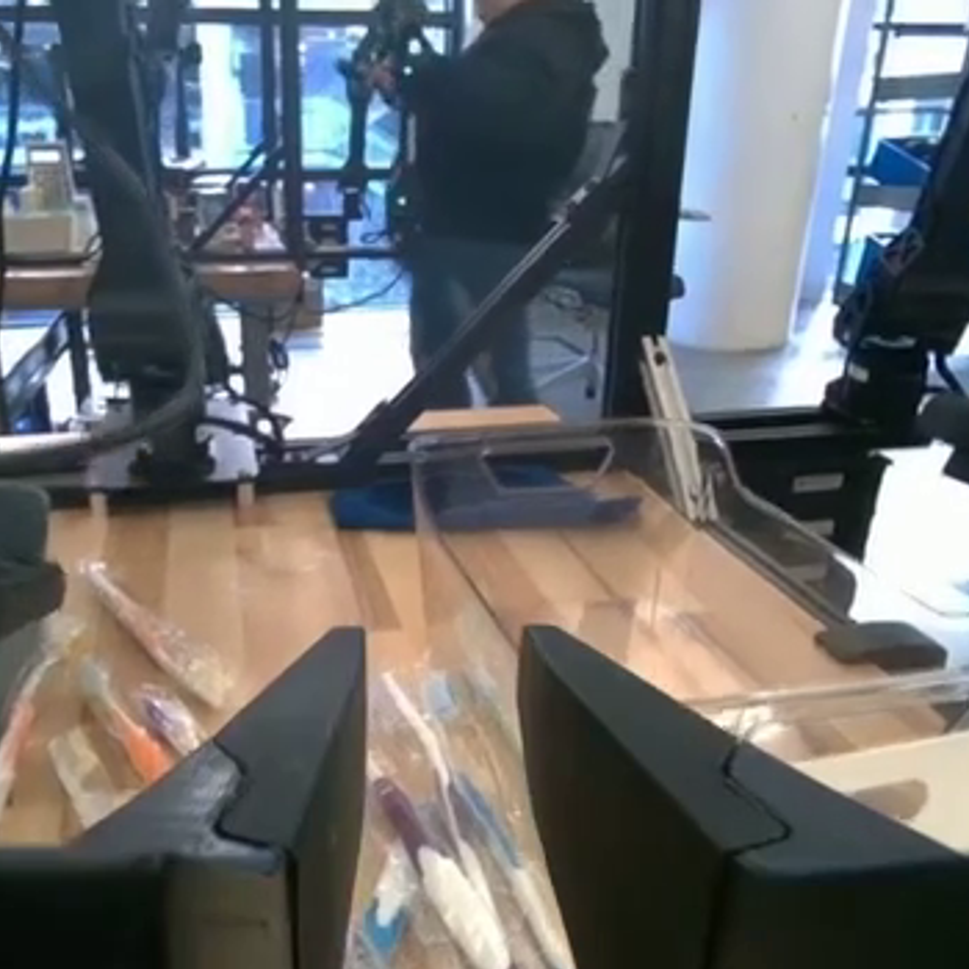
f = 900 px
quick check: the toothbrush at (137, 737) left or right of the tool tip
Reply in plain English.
Should be left.
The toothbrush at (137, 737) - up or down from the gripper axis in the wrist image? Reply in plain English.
Go down to aim at the toothbrush at (137, 737).
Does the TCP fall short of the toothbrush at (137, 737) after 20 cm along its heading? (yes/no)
yes
